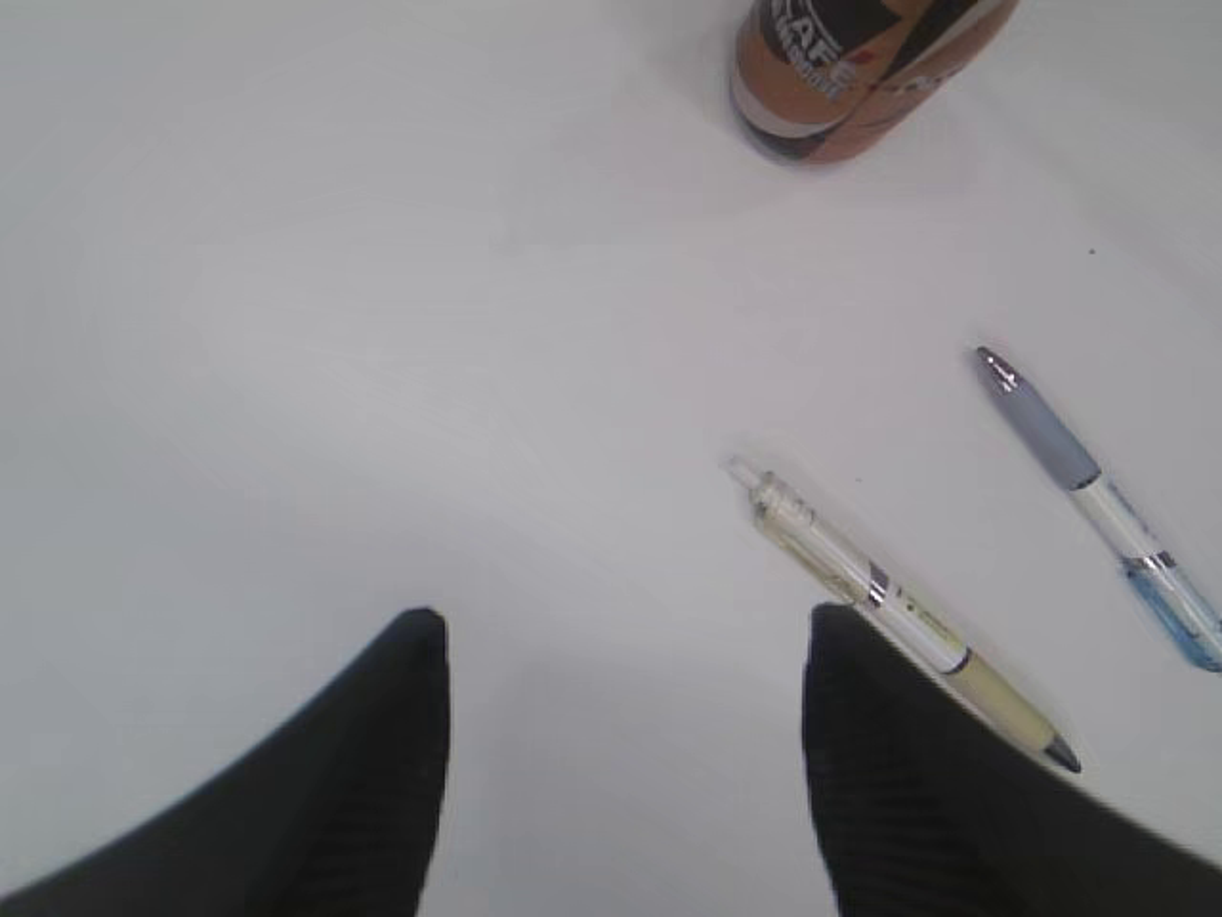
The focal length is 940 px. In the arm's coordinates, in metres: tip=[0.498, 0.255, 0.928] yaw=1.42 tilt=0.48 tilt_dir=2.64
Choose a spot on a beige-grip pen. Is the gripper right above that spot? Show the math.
Beige-grip pen: pixel (787, 520)
Where the gripper would land: (520, 574)
Gap right in the picture ≈ 0.081 m
Gap up in the picture ≈ 0.017 m
Picture right, in the arm's axes = (cos(yaw), sin(yaw)) = (cos(1.42), sin(1.42)) = (0.150, 0.989)
Picture up, in the arm's axes = (-sin(yaw), cos(yaw)) = (-0.989, 0.150)
Move = gap right × picture right + gap up × picture up = 0.081 × (0.150, 0.989) + 0.017 × (-0.989, 0.150) = (-0.005, 0.083) m
Target = tip + move = (0.498, 0.255) + (-0.005, 0.083) = (0.493, 0.338) m
Distance to move = √((-0.005)² + 0.083²) = 0.083 m
Lined up (within 0.02 m)? 0.083 ≥ 0.02, so no
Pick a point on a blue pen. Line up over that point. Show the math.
Blue pen: pixel (1194, 625)
Where the gripper would land: (520, 574)
Gap right in the picture ≈ 0.224 m
Gap up in the picture ≈ -0.016 m
Picture right, in the arm's axes = (cos(yaw), sin(yaw)) = (cos(1.42), sin(1.42)) = (0.150, 0.989)
Picture up, in the arm's axes = (-sin(yaw), cos(yaw)) = (-0.989, 0.150)
Move = gap right × picture right + gap up × picture up = 0.224 × (0.150, 0.989) + (-0.016) × (-0.989, 0.150) = (0.049, 0.219) m
Target = tip + move = (0.498, 0.255) + (0.049, 0.219) = (0.547, 0.474) m
Distance to move = √(0.049² + 0.219²) = 0.224 m
Lined up to begin with (within 0.02 m)? 0.224 ≥ 0.02, so no
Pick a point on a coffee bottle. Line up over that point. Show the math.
Coffee bottle: pixel (829, 71)
Where the gripper would land: (520, 574)
Gap right in the picture ≈ 0.074 m
Gap up in the picture ≈ 0.138 m
Picture right, in the arm's axes = (cos(yaw), sin(yaw)) = (cos(1.42), sin(1.42)) = (0.150, 0.989)
Picture up, in the arm's axes = (-sin(yaw), cos(yaw)) = (-0.989, 0.150)
Move = gap right × picture right + gap up × picture up = 0.074 × (0.150, 0.989) + 0.138 × (-0.989, 0.150) = (-0.125, 0.094) m
Target = tip + move = (0.498, 0.255) + (-0.125, 0.094) = (0.373, 0.349) m
Distance to move = √((-0.125)² + 0.094²) = 0.156 m
Lined up to begin with (within 0.02 m)? 0.156 ≥ 0.02, so no
